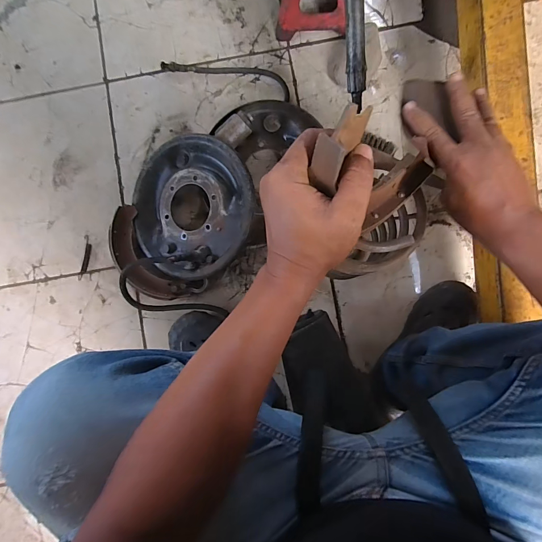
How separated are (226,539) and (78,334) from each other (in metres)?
0.559

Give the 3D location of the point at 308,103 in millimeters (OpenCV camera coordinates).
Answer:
(82, -362, 687)

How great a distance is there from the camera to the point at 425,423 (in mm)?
372

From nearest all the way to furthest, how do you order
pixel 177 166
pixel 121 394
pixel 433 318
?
pixel 121 394 → pixel 433 318 → pixel 177 166

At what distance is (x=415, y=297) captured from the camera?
0.672 meters

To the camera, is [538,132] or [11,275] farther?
[11,275]

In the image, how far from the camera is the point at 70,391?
0.259m

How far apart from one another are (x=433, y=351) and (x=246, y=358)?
38.0 centimetres

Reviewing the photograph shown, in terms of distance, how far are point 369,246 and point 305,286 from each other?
0.159 metres

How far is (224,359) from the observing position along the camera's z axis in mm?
243

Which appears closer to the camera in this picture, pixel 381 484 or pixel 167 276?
pixel 381 484

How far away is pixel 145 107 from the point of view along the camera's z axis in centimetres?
72.1

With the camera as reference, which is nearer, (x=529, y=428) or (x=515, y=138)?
(x=529, y=428)

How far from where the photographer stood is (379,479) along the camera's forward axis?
13.85 inches

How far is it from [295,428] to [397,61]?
0.727 metres

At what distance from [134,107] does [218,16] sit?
0.876 feet

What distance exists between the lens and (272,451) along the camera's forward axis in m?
0.354

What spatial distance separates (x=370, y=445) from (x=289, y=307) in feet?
0.830

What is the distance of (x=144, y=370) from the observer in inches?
12.26

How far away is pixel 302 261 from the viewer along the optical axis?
23.7cm

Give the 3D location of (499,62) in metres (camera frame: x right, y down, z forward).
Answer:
(0.365, -0.332, 0.489)

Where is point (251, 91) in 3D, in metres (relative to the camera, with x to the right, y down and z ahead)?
(-0.038, -0.387, 0.696)

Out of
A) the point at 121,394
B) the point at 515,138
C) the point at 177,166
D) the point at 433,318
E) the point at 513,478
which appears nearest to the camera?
the point at 121,394
